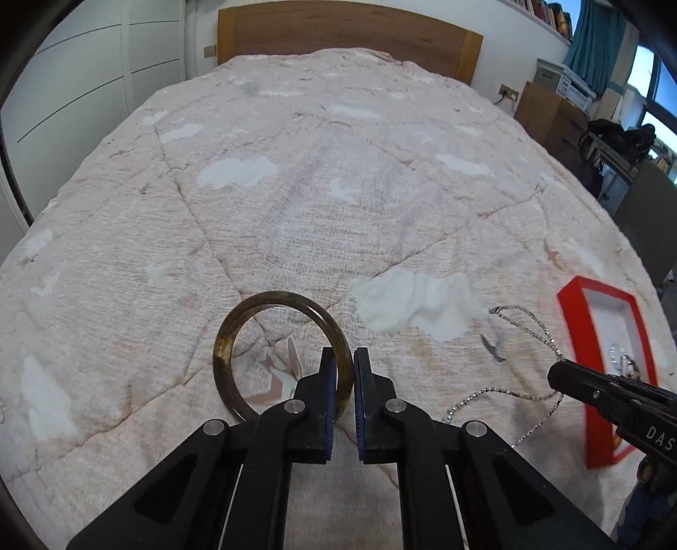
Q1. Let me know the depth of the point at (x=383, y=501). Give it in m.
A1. ~0.115 m.

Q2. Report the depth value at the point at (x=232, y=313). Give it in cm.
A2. ~13.0 cm.

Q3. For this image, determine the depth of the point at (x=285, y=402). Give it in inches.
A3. ~3.1 in.

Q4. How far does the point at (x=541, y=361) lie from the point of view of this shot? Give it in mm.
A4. ~173 mm.

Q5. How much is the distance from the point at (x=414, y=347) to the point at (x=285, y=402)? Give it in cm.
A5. ~11.3 cm.

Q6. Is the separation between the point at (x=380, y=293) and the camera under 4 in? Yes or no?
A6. No.

